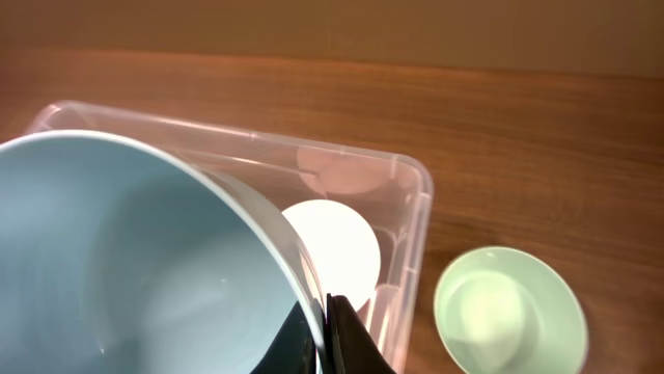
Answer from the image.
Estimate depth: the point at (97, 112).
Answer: Roughly 33.3 cm
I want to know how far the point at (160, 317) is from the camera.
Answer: Roughly 12.6 cm
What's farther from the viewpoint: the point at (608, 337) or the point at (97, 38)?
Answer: The point at (97, 38)
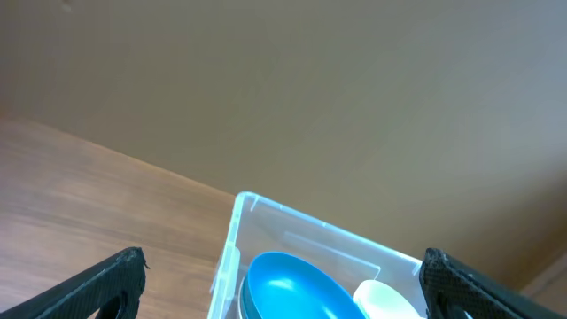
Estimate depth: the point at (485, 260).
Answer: Roughly 88.4 cm
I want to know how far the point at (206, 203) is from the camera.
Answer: Roughly 61.5 cm
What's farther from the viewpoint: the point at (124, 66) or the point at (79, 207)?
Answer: The point at (124, 66)
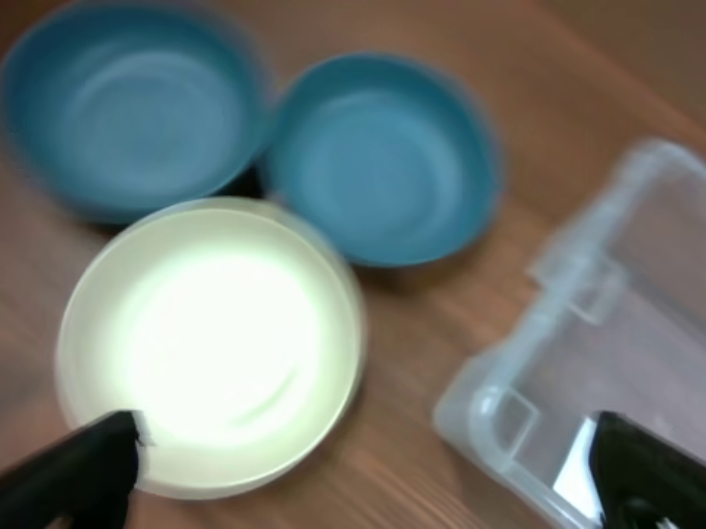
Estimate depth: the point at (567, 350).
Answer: Roughly 42.4 cm
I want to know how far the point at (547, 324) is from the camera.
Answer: Roughly 28.5 cm
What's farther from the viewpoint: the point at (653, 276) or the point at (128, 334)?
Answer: The point at (653, 276)
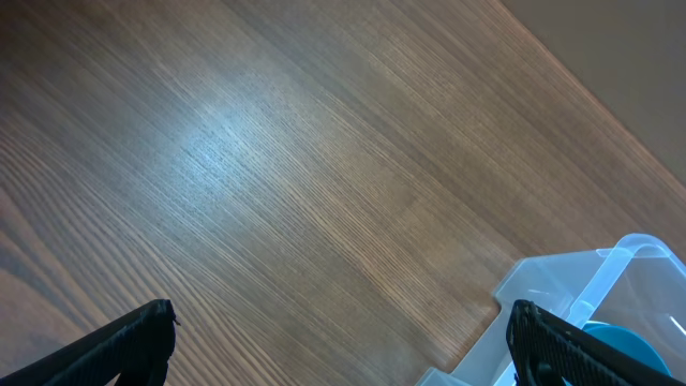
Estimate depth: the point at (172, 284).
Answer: Roughly 32.7 cm
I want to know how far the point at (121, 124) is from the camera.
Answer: Roughly 34.2 cm
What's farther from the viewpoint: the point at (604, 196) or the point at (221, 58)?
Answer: The point at (604, 196)
